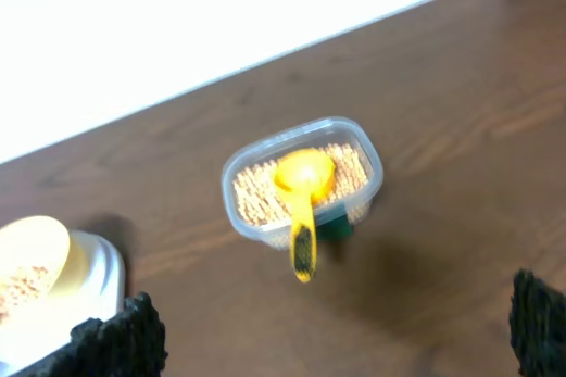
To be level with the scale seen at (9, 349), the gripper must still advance 174 millimetres.
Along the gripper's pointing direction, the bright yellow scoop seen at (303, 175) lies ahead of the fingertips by 279 millimetres.
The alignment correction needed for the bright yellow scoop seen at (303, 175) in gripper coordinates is 23 millimetres left and 67 millimetres down.
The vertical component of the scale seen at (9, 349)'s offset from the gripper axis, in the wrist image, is 209 millimetres down.
